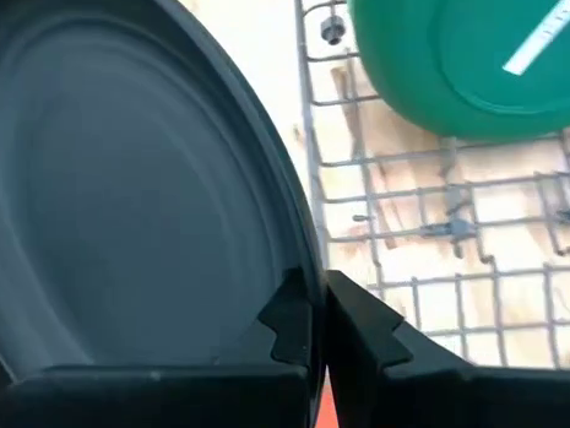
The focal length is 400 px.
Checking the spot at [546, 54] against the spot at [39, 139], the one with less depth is the spot at [39, 139].
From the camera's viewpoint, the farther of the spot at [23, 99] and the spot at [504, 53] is the spot at [504, 53].
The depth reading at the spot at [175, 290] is 14 centimeters.
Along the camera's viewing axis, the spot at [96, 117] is 13 centimeters out.
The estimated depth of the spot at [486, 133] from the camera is 33 centimeters.
